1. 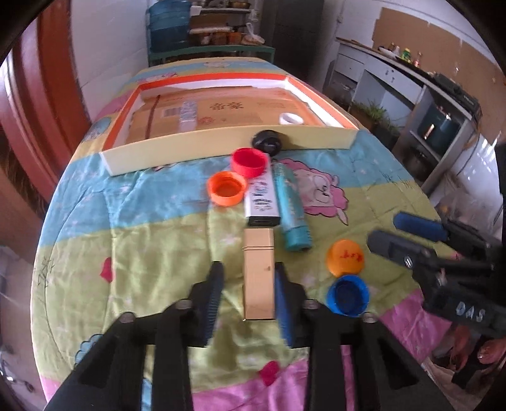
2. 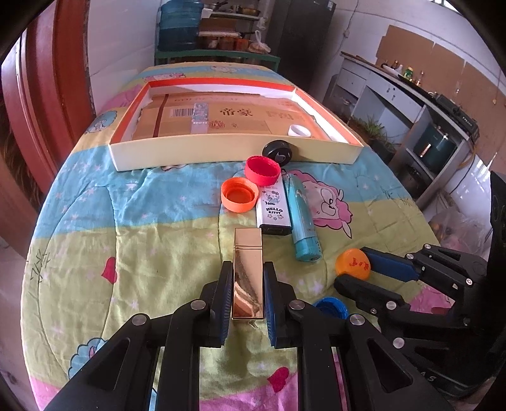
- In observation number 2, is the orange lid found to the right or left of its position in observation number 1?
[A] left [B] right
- A
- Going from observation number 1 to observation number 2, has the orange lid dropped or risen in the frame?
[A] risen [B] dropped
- A
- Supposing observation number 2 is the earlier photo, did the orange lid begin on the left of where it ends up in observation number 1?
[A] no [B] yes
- B
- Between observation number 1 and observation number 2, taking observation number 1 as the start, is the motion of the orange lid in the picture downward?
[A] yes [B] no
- B
